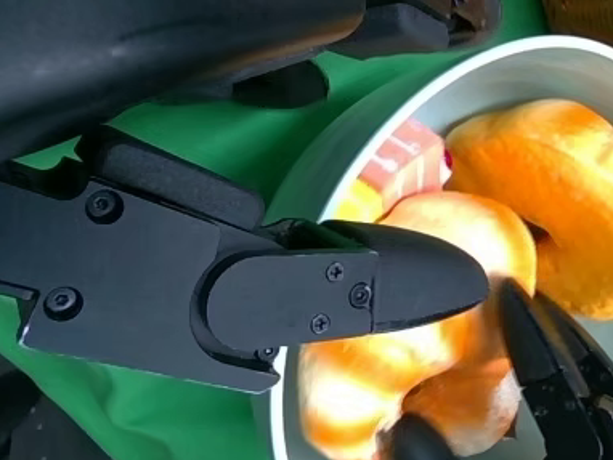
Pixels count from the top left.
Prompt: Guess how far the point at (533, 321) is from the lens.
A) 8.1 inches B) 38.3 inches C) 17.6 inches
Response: A) 8.1 inches

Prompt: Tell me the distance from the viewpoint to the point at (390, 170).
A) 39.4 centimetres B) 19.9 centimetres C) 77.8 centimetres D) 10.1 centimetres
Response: B) 19.9 centimetres

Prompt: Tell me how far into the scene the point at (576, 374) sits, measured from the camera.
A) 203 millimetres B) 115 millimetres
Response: A) 203 millimetres

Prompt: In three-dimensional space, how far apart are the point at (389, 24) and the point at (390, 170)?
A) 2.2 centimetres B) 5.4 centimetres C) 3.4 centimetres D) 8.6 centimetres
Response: D) 8.6 centimetres

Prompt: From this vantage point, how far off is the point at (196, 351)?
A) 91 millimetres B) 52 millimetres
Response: A) 91 millimetres

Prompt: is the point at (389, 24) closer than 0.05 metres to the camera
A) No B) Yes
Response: A) No

